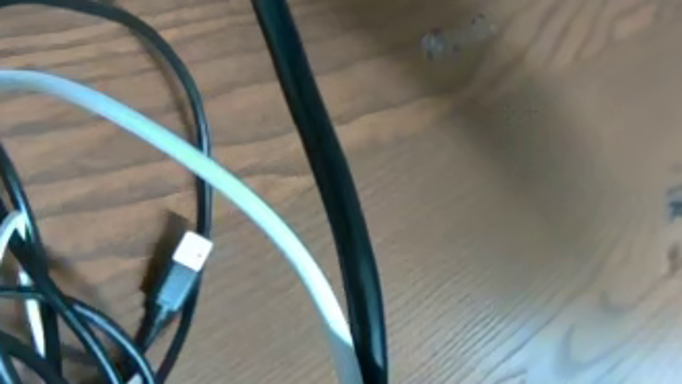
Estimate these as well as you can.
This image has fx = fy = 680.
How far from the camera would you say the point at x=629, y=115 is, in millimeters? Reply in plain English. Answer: In this image, the depth of the point at x=629, y=115 is roughly 588 mm.
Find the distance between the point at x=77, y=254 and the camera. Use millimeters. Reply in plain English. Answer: The point at x=77, y=254 lies at roughly 246 mm from the camera.
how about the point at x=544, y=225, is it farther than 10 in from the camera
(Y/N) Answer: Y
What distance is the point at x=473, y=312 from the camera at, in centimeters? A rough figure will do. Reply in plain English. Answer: The point at x=473, y=312 appears at a camera distance of 41 cm.
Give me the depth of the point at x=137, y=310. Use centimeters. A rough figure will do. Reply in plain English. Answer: In this image, the depth of the point at x=137, y=310 is roughly 26 cm.
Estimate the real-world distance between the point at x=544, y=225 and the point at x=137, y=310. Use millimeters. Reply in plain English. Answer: distance from the point at x=544, y=225 to the point at x=137, y=310 is roughly 310 mm
